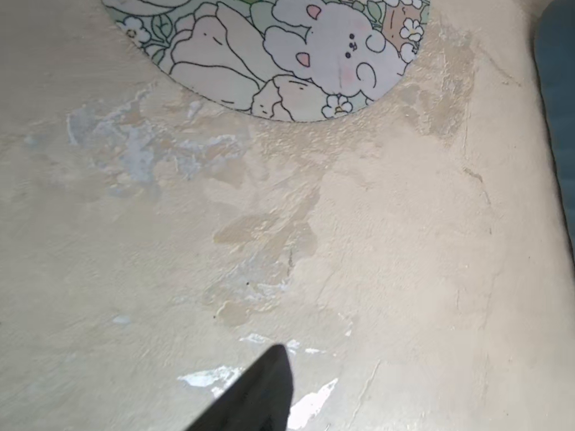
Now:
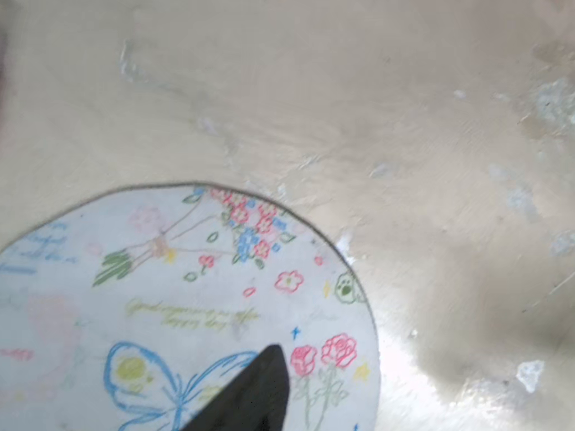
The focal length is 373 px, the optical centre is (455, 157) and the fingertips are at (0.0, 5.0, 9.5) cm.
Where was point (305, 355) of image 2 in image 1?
out of view
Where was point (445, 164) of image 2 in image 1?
[121, 403]
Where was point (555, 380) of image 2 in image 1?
out of view
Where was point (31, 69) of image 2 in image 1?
out of view
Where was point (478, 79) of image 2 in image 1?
[147, 293]
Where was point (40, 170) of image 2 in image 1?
out of view
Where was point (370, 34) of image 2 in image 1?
out of view
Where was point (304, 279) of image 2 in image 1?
out of view
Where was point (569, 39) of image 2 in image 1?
[258, 210]
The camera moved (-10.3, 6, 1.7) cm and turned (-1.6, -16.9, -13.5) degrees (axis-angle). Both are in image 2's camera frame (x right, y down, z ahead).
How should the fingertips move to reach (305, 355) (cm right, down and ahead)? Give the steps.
Same point in image 1: out of view, so can't triangulate
Estimated depth ≈ 17.0 cm
Right of the camera ≈ -6.8 cm
Down from the camera ≈ 8.5 cm
From the fingertips = (right, down, depth) - fingertips = (-6.8, 8.5, 17.0) - (0.0, 5.0, 9.5) = (-6.8, 3.5, 7.5) cm
Between the fingers? no
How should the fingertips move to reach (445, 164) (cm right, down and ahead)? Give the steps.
Same point in image 1: (121, 403)
Lens distortion: small
Without the rotation = (121, 403) rotated by (1.6, 16.9, 13.5) degrees = (249, 288)
Parallax in x = 249 - 445 = -196 px
Pixels from centre = 249 - 455 = -206 px
Depth = (focal length * move right - pixels from centre * move ahead) / parallax = (373 * (-10.3) - (-206) * 1.7) / (-196) = (-3841.9 - (-350.2)) / (-196) = -3491.7 / (-196) = 17.8 cm
Right of the camera = (x - centre x) * depth / focal length = (445 - 455) * 17.8 / 373 = -0.5 cm
Down from the camera = (y - centre y) * depth / focal length = (164 - 157) * 17.8 / 373 = 0.3 cm
From the fingertips = (right, down, depth) - fingertips = (-0.5, 0.3, 17.8) - (0.0, 5.0, 9.5) = (-0.5, -4.7, 8.3) cm
Between the fingers? no
